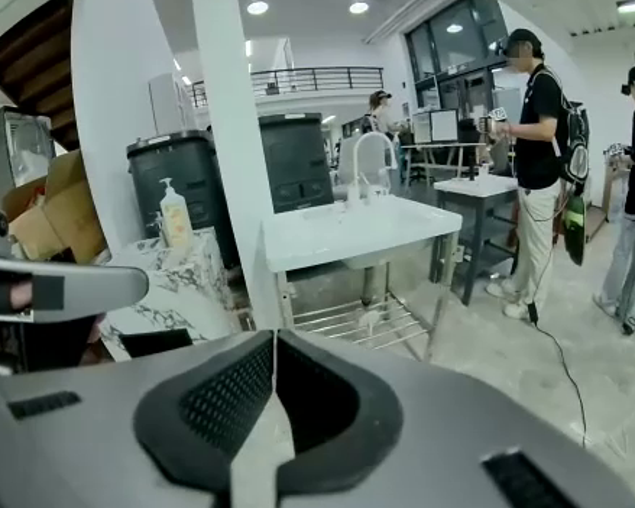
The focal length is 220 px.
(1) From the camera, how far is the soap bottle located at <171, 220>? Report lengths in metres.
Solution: 0.787 m
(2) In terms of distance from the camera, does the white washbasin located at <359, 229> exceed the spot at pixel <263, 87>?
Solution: No
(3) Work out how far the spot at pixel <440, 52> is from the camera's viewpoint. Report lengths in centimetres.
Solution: 403.6 cm
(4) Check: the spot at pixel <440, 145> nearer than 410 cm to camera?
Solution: Yes
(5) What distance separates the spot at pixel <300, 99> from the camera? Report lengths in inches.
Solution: 208.7 in
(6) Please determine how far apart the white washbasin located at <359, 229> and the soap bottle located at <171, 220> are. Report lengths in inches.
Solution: 30.2 in
